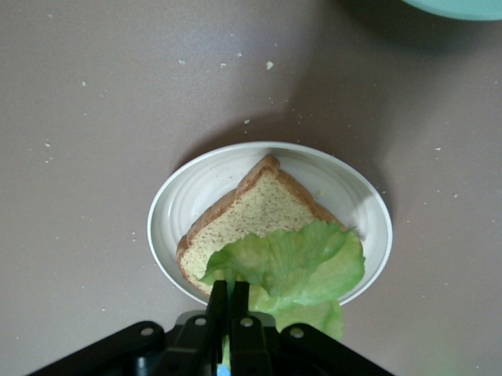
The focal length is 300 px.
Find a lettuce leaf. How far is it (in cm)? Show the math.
Location: (299, 272)
Opposite edges: (224, 246), (348, 291)
Size in pixels = √((348 - 224)² + (291 - 246)²) = 132 px
Actual size ≈ 6.6 cm
Distance = focal length × actual size / size in pixels = 300 × 6.6 / 132 = 15.0 cm
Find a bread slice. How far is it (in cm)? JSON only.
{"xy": [269, 201], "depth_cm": 23.1}
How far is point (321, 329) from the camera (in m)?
0.147
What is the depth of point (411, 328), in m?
0.346
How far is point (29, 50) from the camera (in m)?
0.203
